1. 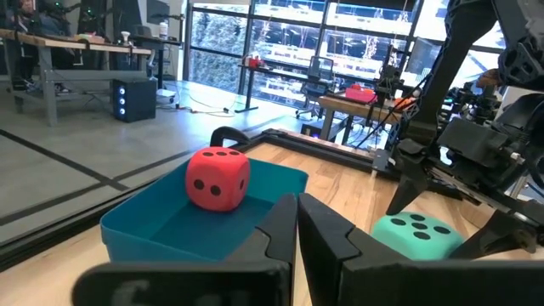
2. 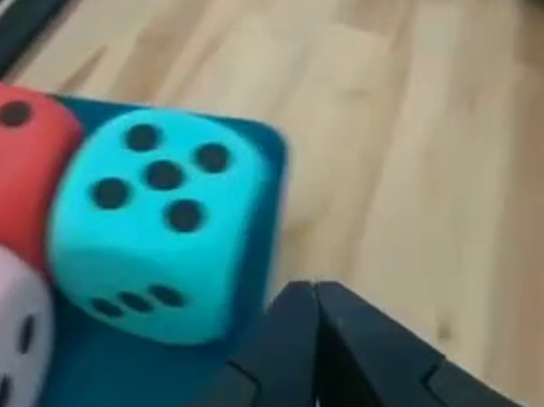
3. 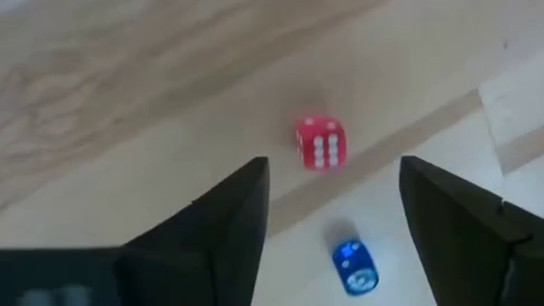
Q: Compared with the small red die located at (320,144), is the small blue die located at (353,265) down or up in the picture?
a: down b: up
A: a
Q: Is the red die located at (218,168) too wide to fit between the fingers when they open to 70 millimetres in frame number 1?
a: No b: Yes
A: b
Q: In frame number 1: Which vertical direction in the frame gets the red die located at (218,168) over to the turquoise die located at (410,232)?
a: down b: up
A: a
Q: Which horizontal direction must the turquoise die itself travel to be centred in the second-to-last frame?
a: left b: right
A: b
